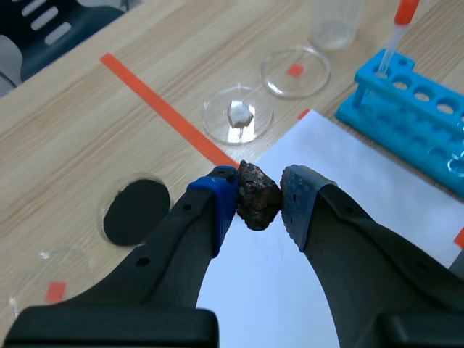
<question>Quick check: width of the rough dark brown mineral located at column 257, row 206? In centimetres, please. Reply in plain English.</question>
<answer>The real-world width of the rough dark brown mineral located at column 257, row 206 is close to 2.1 cm.</answer>
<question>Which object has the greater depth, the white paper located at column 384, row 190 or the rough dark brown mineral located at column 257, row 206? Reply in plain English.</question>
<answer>In this photo, of the white paper located at column 384, row 190 and the rough dark brown mineral located at column 257, row 206, the more distant one is the white paper.</answer>
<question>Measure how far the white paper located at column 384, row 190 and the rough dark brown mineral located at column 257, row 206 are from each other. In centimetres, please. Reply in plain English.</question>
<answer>The distance separating the white paper located at column 384, row 190 and the rough dark brown mineral located at column 257, row 206 is roughly 21.9 cm.</answer>
